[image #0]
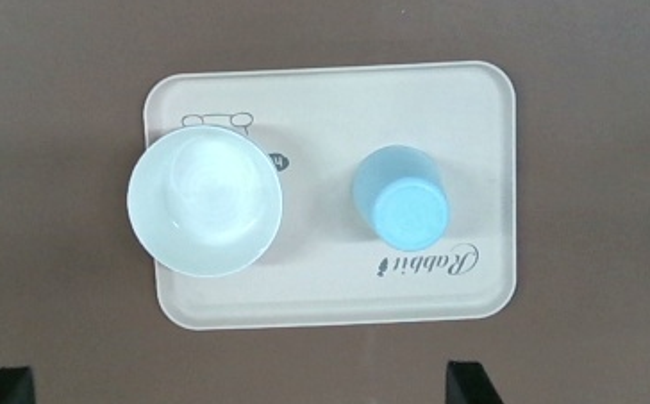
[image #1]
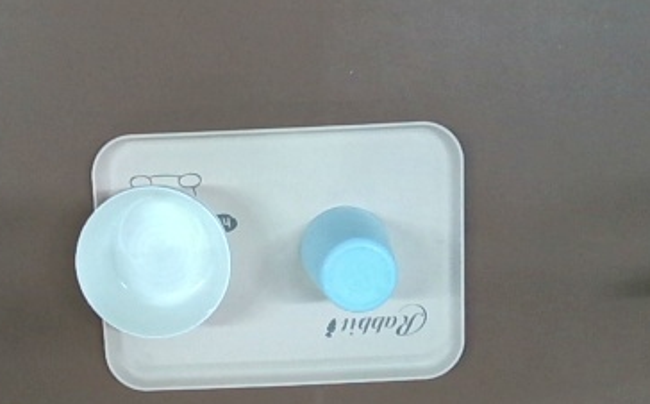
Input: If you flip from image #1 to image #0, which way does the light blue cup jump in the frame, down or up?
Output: Up.
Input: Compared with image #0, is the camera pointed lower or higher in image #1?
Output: Higher.
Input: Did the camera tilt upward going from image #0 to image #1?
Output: Yes.
